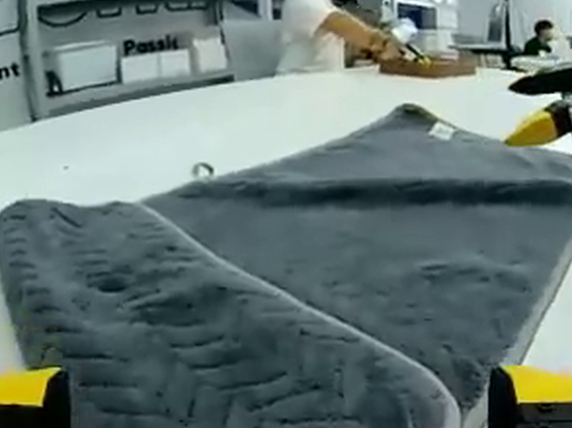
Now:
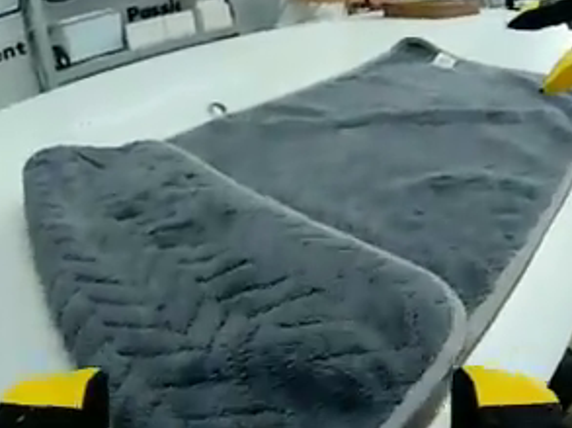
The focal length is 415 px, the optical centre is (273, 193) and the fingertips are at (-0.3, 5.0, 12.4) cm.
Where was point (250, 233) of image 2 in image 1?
[243, 317]
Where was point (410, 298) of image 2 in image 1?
[407, 394]
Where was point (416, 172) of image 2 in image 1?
[411, 258]
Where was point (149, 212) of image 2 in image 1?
[133, 286]
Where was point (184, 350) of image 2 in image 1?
out of view
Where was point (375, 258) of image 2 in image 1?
[372, 353]
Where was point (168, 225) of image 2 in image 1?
[155, 302]
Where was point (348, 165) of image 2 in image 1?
[341, 245]
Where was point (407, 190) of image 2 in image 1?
[401, 278]
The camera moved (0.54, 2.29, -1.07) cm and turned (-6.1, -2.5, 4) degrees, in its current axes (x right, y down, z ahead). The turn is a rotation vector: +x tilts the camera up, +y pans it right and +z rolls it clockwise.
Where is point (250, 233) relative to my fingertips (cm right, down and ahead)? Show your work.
Same point in image 1: (243, 317)
Lens distortion: too large to triangulate
Estimated depth ≈ 21.9 cm
Right of the camera = (x − centre x) × depth / focal length = (250 − 273) × 21.9 / 415 = -1.2 cm
Down from the camera = (y − centre y) × depth / focal length = (233 − 193) × 21.9 / 415 = 2.1 cm
Offset = (right, down, depth) − fingertips = (-1.2, 2.1, 21.9) − (-0.3, 5.0, 12.4) = (-0.9, -2.9, 9.5) cm
Between the fingers? no
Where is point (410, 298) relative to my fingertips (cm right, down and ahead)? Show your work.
Same point in image 1: (407, 394)
Lens distortion: too large to triangulate
Estimated depth ≈ 15.9 cm
Right of the camera ≈ 5.6 cm
Down from the camera ≈ 4.3 cm
Offset = (right, down, depth) − fingertips = (5.6, 4.3, 15.9) − (-0.3, 5.0, 12.4) = (5.9, -0.7, 3.5) cm
Between the fingers? no
